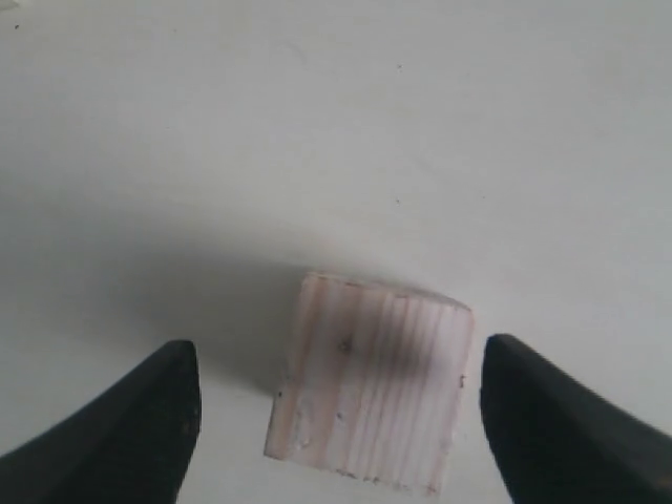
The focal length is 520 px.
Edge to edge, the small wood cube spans 5 cm.
